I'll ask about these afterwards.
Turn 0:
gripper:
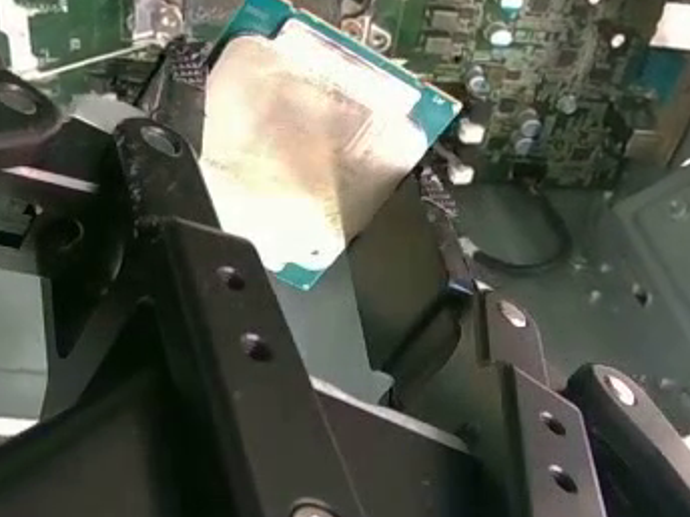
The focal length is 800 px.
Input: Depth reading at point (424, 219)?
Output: 141 mm
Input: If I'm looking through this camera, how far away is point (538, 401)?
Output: 101 mm
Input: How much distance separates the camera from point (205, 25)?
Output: 295 mm
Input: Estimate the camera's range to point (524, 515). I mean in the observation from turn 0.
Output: 81 mm
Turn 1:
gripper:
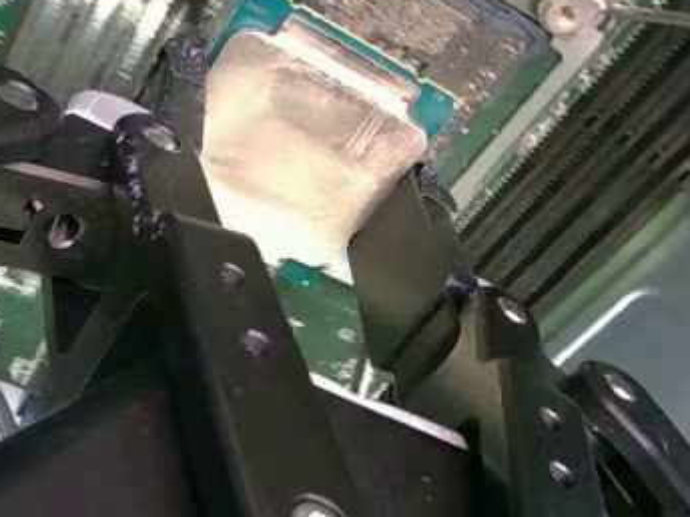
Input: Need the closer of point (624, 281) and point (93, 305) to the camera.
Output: point (93, 305)
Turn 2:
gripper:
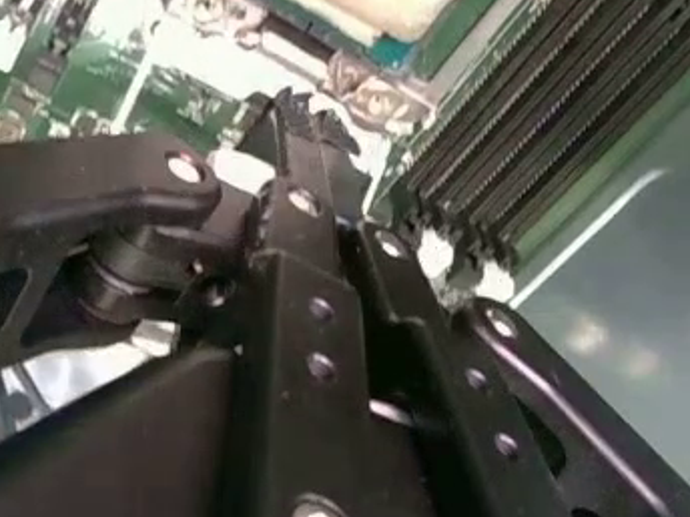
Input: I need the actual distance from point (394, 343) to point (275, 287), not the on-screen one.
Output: 21 mm
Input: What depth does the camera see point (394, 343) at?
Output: 106 mm
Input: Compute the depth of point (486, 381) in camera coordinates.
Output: 100 mm
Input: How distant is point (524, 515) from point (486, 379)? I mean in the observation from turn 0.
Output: 26 mm
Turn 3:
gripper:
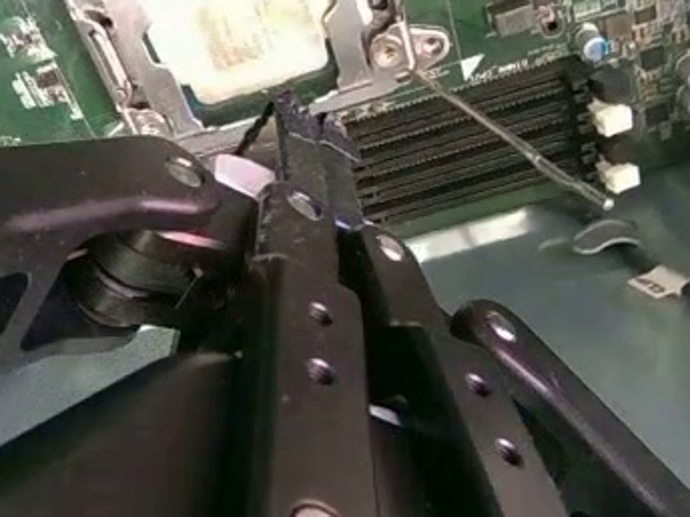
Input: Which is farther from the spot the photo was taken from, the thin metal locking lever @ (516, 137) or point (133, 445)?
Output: the thin metal locking lever @ (516, 137)
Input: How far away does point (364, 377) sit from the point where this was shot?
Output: 87 mm
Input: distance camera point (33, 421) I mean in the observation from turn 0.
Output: 215 mm
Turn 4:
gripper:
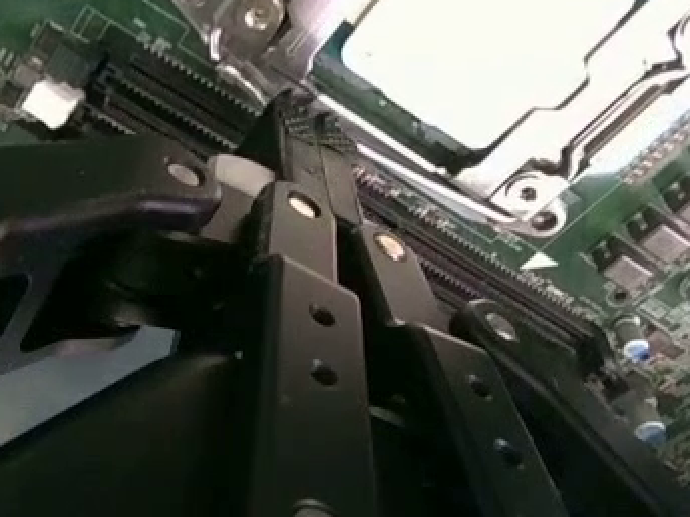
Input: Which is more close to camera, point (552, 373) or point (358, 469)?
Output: point (358, 469)
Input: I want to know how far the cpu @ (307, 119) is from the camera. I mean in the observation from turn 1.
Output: 142 mm
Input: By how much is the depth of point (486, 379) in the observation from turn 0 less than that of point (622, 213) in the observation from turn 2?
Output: 105 mm
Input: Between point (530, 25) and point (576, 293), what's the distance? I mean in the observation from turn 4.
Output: 77 mm
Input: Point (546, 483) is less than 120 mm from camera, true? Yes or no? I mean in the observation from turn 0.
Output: yes
